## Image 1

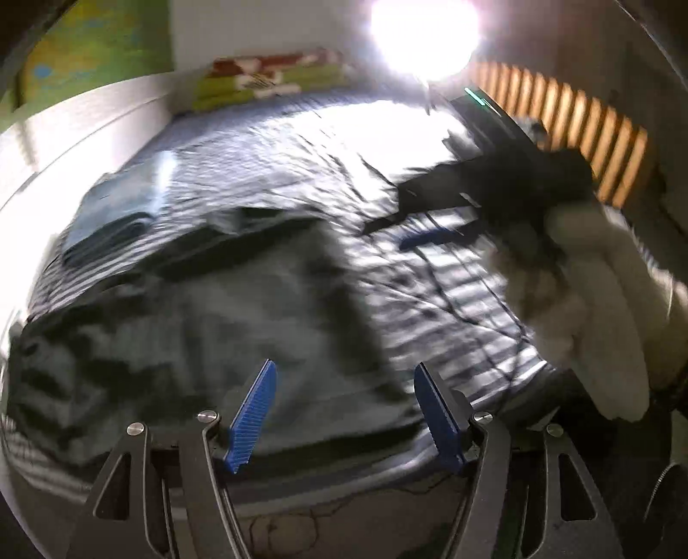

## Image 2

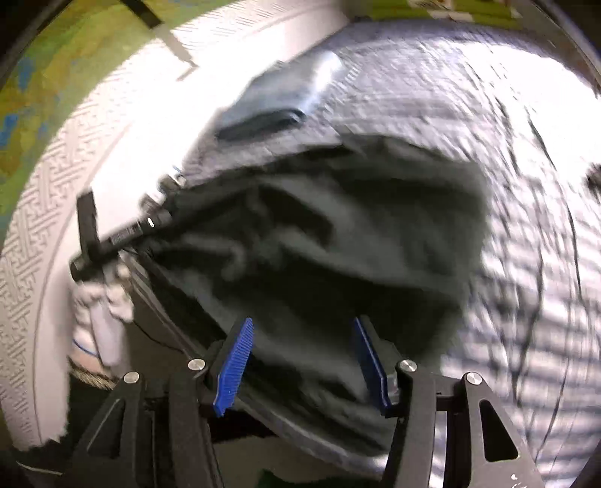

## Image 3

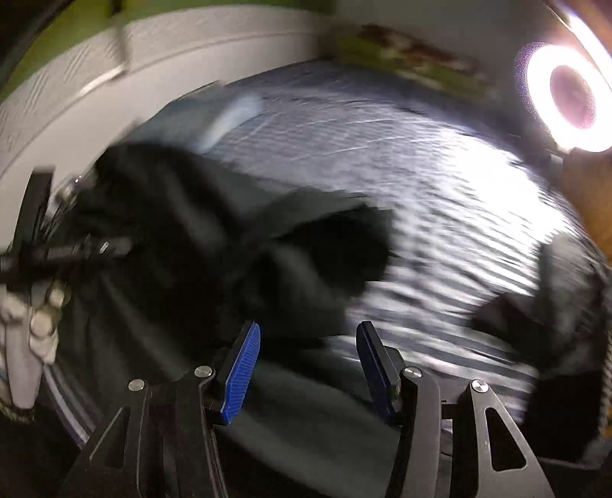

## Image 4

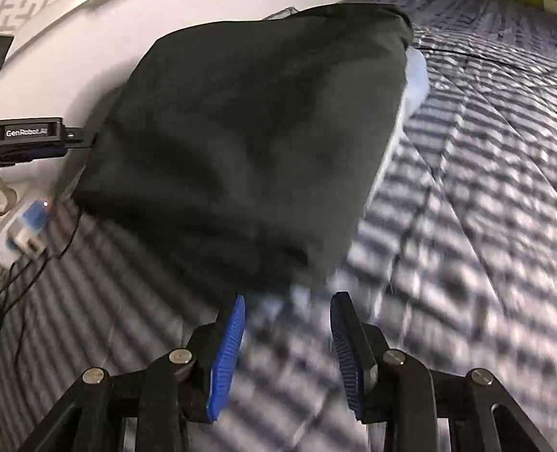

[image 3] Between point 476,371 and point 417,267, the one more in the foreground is point 476,371.
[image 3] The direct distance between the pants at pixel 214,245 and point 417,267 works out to 21.5 centimetres.
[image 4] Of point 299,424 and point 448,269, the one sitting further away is point 448,269.
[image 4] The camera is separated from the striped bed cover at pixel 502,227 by 17.8 centimetres.
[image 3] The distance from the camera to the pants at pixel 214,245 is 22.4 centimetres.
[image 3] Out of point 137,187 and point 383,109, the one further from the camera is point 383,109.
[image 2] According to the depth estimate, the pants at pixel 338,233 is 19.3 centimetres from the camera.
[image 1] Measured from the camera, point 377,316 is 22.9 centimetres away.
